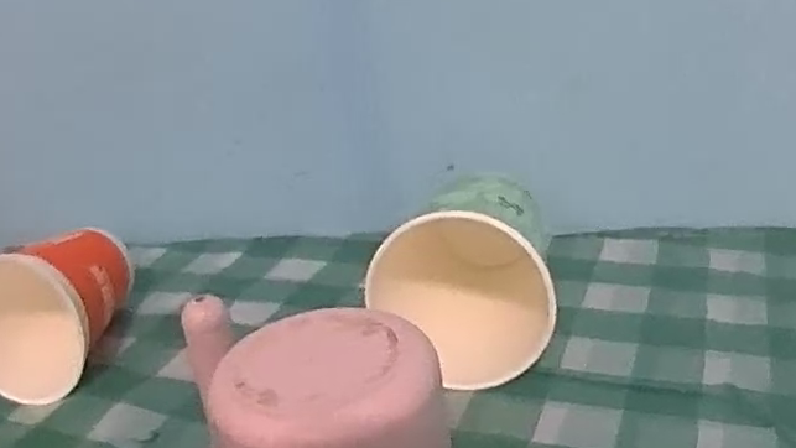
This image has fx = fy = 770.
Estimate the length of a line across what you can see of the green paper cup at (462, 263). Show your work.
Real size: about 8.5 cm
Opposite edges: (416, 217), (546, 349)
Apparent size = sqrt((546 - 416)^2 + (349 - 217)^2) = 185 px
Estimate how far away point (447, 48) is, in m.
0.45
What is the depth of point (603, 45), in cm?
42.6
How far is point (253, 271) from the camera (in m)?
0.51
